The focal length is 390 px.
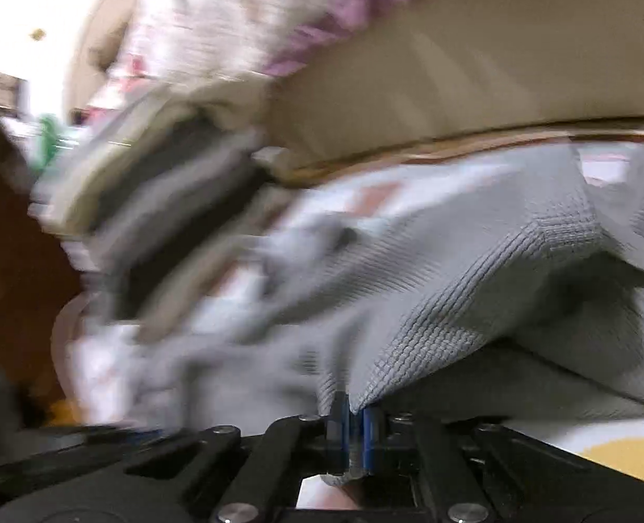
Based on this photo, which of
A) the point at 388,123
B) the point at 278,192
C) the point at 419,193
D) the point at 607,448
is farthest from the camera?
the point at 278,192

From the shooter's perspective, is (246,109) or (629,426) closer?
(629,426)

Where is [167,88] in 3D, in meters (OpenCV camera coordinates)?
(-0.218, -0.248, 0.482)

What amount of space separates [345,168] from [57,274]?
2.270 feet

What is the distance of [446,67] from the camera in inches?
15.26

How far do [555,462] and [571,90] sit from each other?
377 millimetres

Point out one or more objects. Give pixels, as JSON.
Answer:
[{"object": "garment", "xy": [461, 306]}]

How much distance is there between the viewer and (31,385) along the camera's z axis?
0.722 metres

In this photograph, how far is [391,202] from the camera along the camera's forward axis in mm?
419

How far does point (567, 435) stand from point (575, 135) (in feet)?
0.997

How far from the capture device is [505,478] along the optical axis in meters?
0.061

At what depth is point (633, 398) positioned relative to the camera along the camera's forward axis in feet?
0.395

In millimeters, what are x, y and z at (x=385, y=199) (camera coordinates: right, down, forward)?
(71, -72, 435)

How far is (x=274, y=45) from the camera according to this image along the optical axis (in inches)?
19.13

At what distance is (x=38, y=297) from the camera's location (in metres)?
0.737

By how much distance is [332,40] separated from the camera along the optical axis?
0.439 m

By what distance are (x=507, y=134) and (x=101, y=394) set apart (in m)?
0.723

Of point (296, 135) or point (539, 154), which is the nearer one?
point (539, 154)
